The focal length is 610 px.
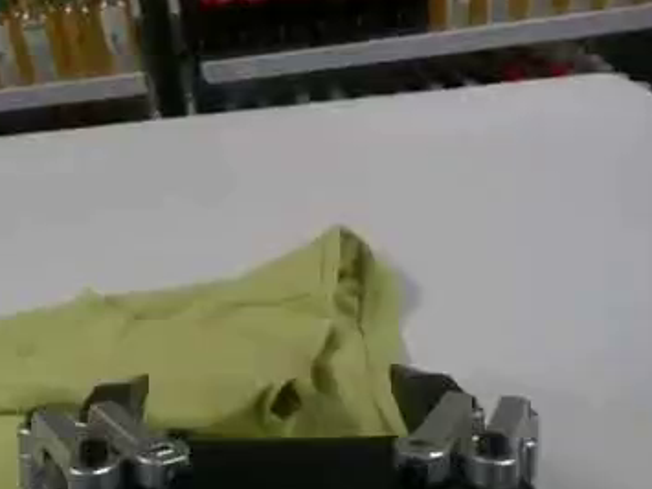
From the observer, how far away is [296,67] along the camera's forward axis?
114.3 cm

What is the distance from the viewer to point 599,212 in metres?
0.425

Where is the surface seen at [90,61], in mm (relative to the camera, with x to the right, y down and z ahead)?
(-442, -343, 1105)

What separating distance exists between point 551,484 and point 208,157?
403mm

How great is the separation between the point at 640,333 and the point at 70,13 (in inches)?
42.47

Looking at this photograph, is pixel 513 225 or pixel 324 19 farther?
pixel 324 19

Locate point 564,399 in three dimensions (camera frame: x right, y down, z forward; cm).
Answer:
(10.4, 6.9, 27.9)

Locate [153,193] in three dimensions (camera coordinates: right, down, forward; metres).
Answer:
(-0.142, -0.041, 0.489)

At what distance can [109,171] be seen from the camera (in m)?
0.536

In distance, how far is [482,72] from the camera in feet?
4.481

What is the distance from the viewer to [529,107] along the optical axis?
23.72 inches

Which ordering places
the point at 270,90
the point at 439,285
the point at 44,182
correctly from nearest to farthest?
the point at 439,285 < the point at 44,182 < the point at 270,90

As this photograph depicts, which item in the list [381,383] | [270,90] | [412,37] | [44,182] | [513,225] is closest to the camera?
[381,383]

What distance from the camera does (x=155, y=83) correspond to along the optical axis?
1.026m

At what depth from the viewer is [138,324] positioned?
0.336 meters

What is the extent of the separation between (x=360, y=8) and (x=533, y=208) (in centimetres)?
82.2

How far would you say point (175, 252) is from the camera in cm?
40.7

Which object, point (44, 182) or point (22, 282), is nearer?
point (22, 282)

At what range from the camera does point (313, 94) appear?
1.351 m

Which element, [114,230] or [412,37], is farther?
[412,37]

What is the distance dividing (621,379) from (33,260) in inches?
14.29

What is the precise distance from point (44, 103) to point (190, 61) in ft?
0.975

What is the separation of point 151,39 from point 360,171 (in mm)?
648
